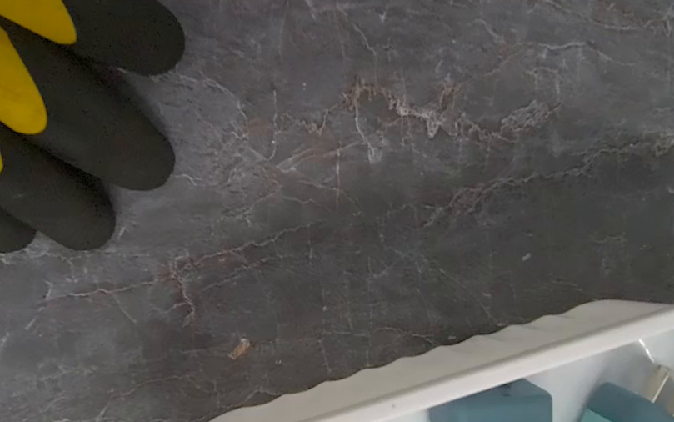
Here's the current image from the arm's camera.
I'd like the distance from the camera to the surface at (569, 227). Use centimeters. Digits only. 23
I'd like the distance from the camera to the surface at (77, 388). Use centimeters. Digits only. 19
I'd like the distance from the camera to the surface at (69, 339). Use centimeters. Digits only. 19
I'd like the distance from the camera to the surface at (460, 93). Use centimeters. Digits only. 22
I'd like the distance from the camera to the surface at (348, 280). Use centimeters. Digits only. 21
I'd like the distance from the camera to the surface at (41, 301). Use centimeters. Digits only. 19
